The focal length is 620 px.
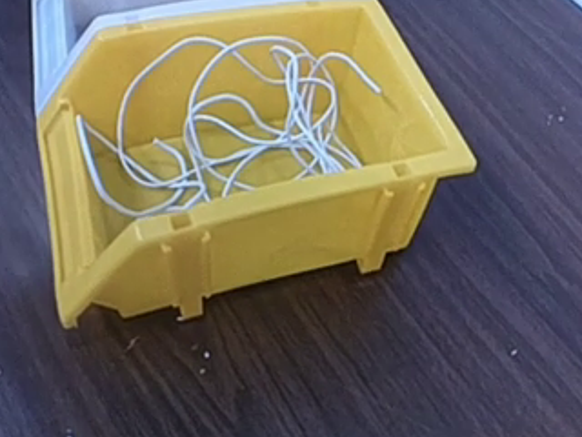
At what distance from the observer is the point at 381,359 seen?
278 millimetres

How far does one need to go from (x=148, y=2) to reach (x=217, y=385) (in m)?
0.264

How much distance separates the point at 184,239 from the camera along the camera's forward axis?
0.222 m

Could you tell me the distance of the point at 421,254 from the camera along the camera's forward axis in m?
0.314

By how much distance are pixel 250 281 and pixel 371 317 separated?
6.1 cm

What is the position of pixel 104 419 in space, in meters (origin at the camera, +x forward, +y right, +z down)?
(0.249, -0.082, 0.084)

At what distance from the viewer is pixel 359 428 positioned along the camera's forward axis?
25.7cm

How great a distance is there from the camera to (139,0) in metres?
0.393

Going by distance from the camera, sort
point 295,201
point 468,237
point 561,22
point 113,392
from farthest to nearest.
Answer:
1. point 561,22
2. point 468,237
3. point 113,392
4. point 295,201

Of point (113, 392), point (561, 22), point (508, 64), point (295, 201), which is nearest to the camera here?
point (295, 201)

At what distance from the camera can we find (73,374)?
260mm

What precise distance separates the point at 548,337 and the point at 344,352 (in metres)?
0.108

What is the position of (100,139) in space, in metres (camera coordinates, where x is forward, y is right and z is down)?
(0.310, -0.098, -0.042)

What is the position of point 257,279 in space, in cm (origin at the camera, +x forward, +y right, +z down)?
(28.4, -1.5, 2.8)

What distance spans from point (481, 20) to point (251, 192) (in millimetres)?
306

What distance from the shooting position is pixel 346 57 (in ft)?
0.958

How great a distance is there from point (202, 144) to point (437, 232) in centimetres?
13.4

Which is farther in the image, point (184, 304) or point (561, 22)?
point (561, 22)

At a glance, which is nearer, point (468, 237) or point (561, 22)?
point (468, 237)

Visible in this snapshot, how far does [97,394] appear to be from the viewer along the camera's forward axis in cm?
25.5

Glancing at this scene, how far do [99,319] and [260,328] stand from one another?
0.076 meters

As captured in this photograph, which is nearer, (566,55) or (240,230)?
(240,230)

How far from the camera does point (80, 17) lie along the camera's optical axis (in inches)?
15.09
